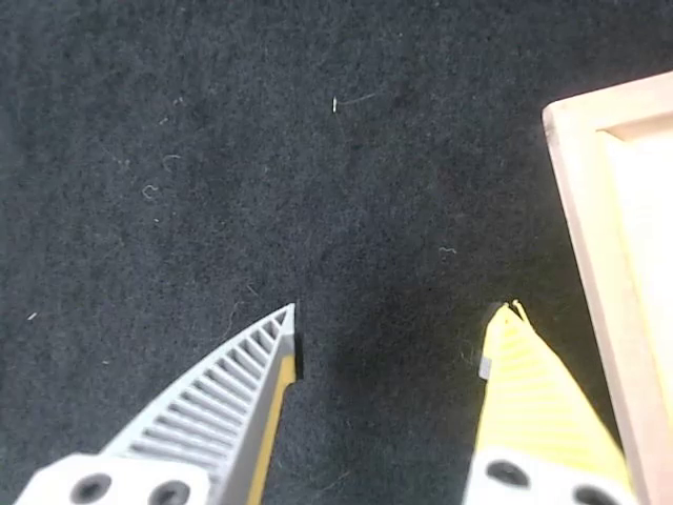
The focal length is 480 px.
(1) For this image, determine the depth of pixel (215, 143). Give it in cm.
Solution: 14.6
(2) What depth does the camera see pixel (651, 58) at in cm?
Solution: 13.2
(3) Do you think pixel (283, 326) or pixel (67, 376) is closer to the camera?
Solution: pixel (283, 326)
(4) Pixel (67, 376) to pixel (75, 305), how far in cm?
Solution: 2.2
